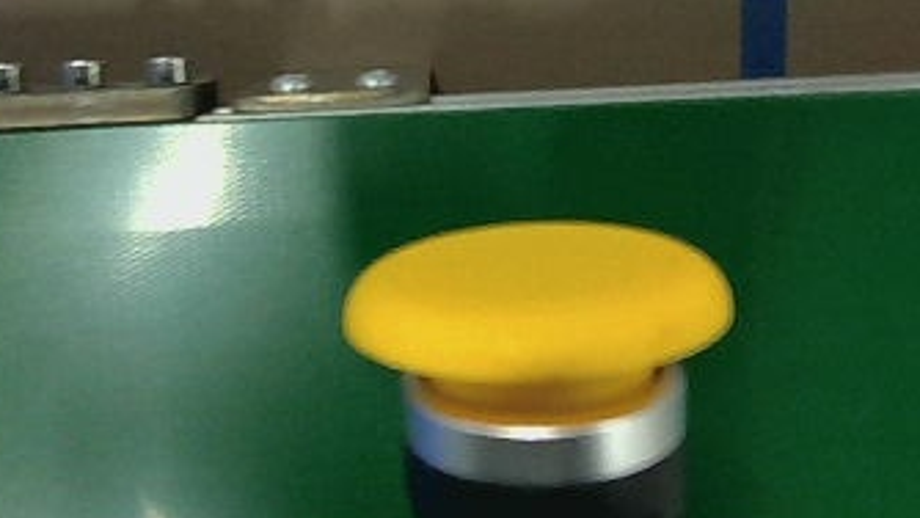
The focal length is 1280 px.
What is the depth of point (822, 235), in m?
0.221
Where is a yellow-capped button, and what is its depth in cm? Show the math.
Pixel: (527, 323)
Edges: (345, 320), (731, 320)
Size in the image = 731 - 345 = 386 px
True size ≈ 4.4 cm
Distance from the camera = focal length · true size / size in the image = 1280 · 4.4 / 386 = 14.6 cm
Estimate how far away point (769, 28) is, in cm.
28.2
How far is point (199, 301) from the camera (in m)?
0.222
